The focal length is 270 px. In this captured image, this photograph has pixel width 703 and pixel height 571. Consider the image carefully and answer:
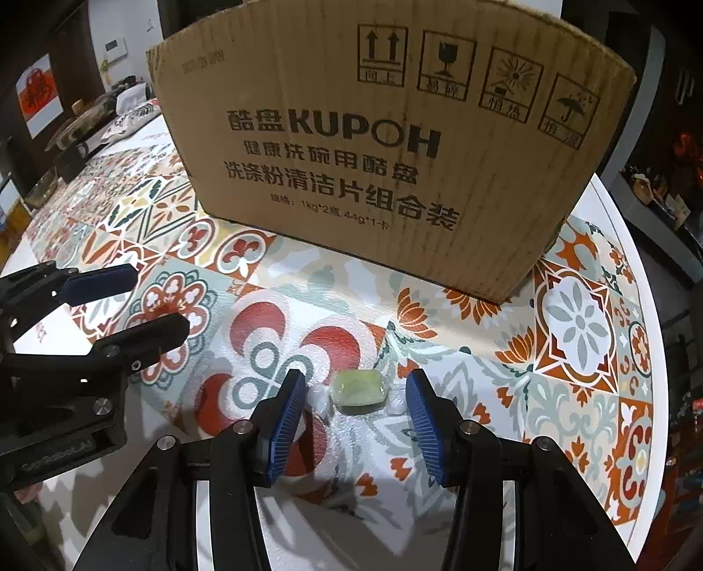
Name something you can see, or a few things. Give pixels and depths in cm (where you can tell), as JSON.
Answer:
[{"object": "big cardboard box", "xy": [378, 145], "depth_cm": 9.6}, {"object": "desk", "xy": [585, 439]}, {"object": "little pale green wrapped candy", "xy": [359, 390], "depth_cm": 12.2}]

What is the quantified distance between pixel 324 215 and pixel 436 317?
0.281 feet

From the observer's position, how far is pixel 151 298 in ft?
0.520

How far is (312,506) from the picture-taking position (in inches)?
3.96

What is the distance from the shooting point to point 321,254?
174 millimetres

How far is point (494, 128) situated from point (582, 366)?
15.9 cm

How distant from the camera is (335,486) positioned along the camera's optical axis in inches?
4.19

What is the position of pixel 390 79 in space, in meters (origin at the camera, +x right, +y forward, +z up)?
(0.012, 0.069, 0.077)

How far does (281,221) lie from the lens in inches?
6.54

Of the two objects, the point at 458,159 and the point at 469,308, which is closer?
the point at 458,159

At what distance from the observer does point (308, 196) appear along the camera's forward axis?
137mm

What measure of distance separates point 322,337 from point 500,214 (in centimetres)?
10.8

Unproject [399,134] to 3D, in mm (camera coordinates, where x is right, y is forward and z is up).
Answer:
(16, 88, 64)

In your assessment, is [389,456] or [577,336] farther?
[577,336]

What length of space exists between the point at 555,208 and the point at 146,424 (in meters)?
0.236

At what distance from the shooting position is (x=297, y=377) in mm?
113

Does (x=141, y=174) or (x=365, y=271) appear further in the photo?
(x=141, y=174)

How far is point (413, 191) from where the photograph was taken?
0.109 m
